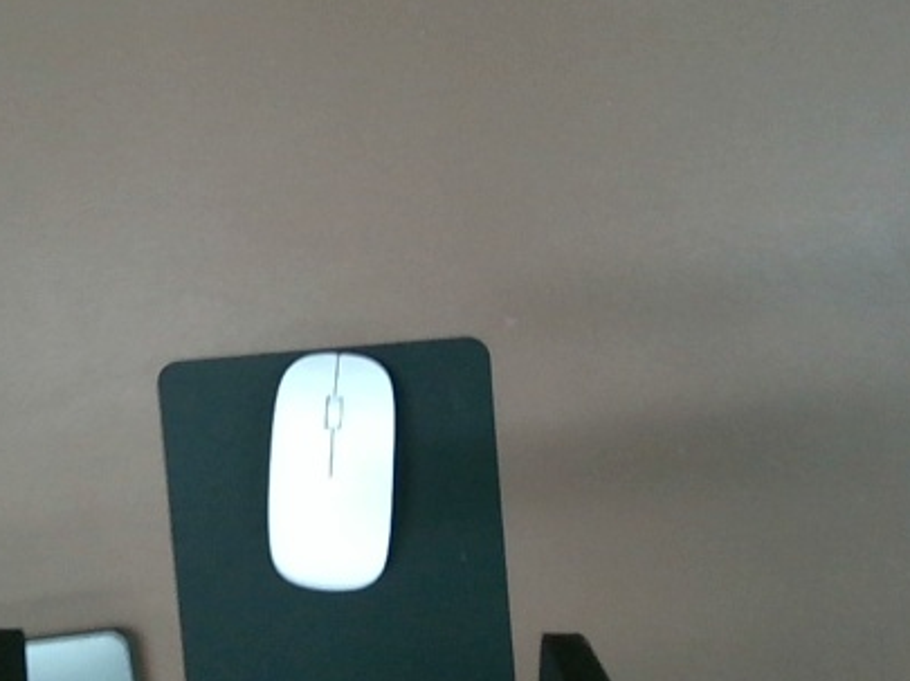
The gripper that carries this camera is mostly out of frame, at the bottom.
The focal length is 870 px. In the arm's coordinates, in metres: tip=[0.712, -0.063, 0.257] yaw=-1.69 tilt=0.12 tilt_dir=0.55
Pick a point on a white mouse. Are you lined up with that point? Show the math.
White mouse: pixel (333, 430)
Going straight down, the gripper lands at: (355, 488)
Error right in the image ≈ -0.009 m
Error up in the image ≈ 0.027 m
Image right, in the arm's axes = (cos(yaw), sin(yaw)) = (cos(-1.69), sin(-1.69)) = (-0.119, -0.993)
Image up, in the arm's axes = (-sin(yaw), cos(yaw)) = (0.993, -0.119)
Move = error right · image right + error up · image up = -0.009 · (-0.119, -0.993) + 0.027 · (0.993, -0.119) = (0.028, 0.006) m
Goal = tip + move = (0.712, -0.063) + (0.028, 0.006) = (0.740, -0.057) m
Length of the move = √(0.028² + 0.006²) = 0.029 m
Lined up (within 0.02 m)? 0.029 ≥ 0.02, so no
